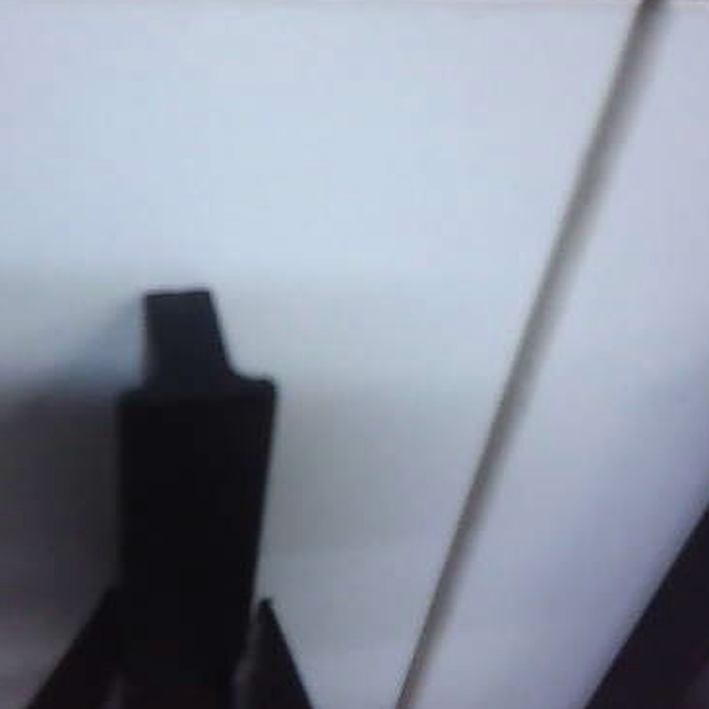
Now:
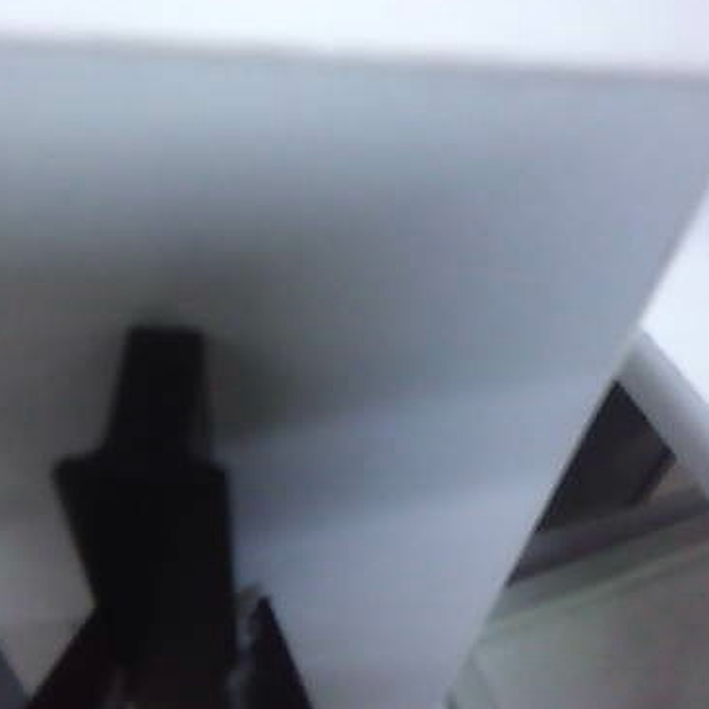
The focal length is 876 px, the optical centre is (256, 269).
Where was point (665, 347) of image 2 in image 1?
out of view
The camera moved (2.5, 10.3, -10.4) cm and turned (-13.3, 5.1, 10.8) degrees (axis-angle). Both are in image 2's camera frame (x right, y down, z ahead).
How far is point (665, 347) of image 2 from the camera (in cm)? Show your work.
Same point in image 1: out of view, so can't triangulate
Estimated depth ≈ 17.4 cm
